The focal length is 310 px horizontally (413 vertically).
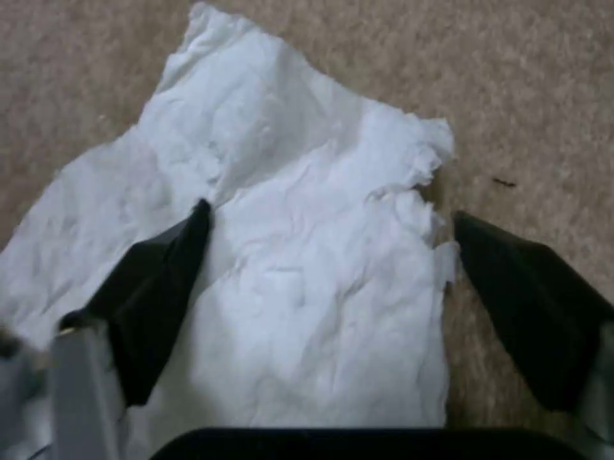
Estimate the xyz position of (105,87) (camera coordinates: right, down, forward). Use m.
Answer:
(-0.104, -0.055, 0.158)

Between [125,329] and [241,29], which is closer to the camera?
[125,329]

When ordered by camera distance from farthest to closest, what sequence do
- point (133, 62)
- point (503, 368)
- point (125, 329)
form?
point (133, 62), point (503, 368), point (125, 329)

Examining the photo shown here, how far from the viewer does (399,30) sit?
15.8 centimetres

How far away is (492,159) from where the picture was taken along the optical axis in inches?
5.57

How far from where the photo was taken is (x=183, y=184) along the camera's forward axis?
130 mm

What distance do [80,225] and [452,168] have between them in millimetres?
161

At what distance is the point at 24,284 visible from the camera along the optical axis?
0.398ft

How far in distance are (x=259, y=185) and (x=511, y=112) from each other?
12.1cm

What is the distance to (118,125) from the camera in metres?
0.15

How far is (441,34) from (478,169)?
0.06 m

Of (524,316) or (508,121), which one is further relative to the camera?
(508,121)

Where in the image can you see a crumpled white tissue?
(288, 255)

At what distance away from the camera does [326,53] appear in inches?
6.19

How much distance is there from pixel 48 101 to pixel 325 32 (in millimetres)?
144

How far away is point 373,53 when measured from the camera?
15.6 centimetres

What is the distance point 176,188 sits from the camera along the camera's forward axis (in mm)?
130

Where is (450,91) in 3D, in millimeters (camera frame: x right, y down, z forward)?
(69, -51, 150)
